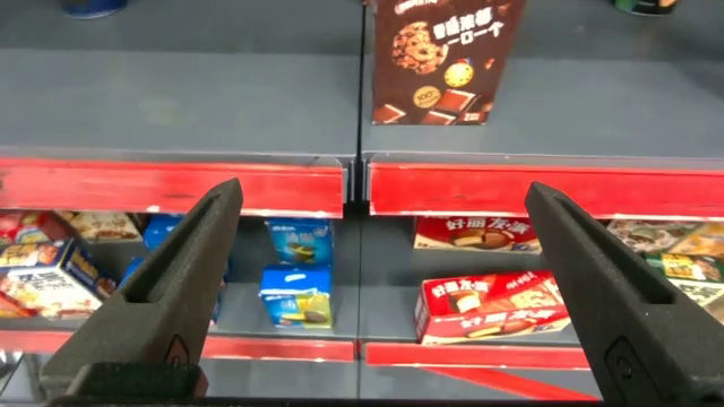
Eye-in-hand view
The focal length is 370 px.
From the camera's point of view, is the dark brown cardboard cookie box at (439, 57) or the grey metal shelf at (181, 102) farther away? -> The grey metal shelf is deeper.
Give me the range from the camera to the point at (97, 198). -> That's 287 mm.
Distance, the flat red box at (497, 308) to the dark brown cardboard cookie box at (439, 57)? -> Best guess: 389 mm.
